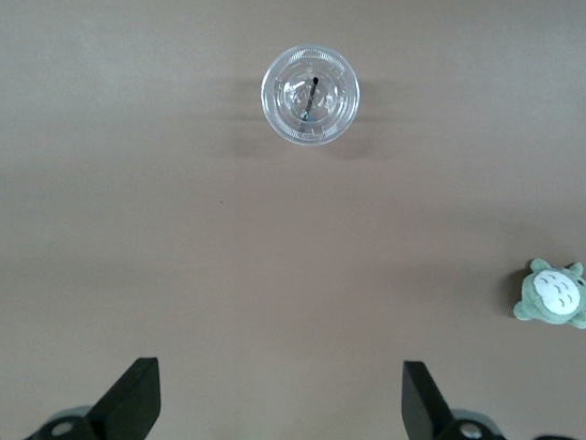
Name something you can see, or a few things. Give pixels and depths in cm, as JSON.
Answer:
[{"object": "plush", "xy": [553, 296], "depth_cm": 53.7}, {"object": "cup", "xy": [310, 96], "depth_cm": 42.0}]

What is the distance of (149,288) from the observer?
2.067 ft

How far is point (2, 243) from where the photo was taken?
62.4 cm

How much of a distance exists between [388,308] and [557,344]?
0.28 metres

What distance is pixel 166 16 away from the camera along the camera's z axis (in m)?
0.54

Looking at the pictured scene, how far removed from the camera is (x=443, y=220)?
584 mm

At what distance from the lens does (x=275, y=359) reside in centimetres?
64.9

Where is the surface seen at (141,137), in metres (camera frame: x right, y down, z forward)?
(-0.207, -0.113, 0.577)

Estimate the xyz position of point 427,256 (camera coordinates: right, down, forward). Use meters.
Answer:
(0.197, 0.053, 0.598)

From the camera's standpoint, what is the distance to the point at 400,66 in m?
0.54

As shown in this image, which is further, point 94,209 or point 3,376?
point 3,376

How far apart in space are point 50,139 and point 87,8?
18.1 centimetres

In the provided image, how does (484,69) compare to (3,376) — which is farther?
(3,376)

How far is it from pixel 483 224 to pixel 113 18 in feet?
1.88

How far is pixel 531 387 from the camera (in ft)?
2.10

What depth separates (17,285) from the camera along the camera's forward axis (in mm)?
639

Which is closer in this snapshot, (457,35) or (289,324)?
(457,35)

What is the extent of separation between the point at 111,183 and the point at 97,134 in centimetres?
6.9
